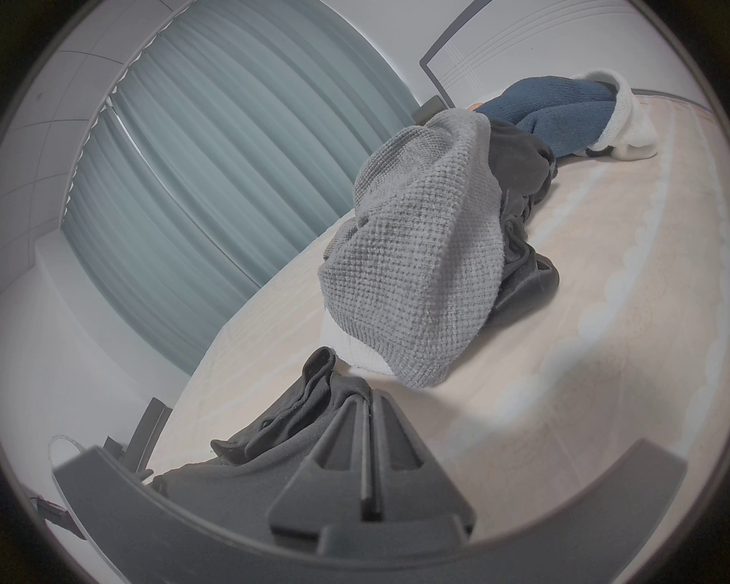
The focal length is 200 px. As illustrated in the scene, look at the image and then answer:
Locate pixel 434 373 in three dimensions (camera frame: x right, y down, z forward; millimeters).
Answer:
(34, 39, 89)

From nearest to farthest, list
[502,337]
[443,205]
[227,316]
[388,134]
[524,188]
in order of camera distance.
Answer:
[443,205], [502,337], [524,188], [388,134], [227,316]

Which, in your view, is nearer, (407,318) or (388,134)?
(407,318)

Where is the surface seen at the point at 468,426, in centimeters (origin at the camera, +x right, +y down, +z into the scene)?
(4.9, 6.3, 7.5)

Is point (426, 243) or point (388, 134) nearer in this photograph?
point (426, 243)

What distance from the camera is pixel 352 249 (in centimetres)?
9.0

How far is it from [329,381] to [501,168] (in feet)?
0.657

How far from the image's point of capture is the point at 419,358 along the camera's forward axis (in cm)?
8.3

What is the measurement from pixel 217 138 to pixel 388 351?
161.2 centimetres

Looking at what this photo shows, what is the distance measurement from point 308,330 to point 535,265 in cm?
24.1

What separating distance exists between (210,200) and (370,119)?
1.199 meters

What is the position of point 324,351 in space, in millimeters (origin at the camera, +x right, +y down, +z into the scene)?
(-30, 44, 144)

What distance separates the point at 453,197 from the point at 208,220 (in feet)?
5.289

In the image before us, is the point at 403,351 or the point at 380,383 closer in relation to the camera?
the point at 403,351

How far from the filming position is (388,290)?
0.280 feet

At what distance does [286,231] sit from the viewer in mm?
1257

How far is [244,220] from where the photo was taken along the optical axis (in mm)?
1170

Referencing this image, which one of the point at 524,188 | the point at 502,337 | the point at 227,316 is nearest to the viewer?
the point at 502,337

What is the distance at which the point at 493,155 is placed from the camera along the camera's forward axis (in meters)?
0.111

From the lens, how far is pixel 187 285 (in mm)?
1294

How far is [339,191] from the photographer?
1.191 m

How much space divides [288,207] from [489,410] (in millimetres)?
1386

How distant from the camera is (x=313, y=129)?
0.981m
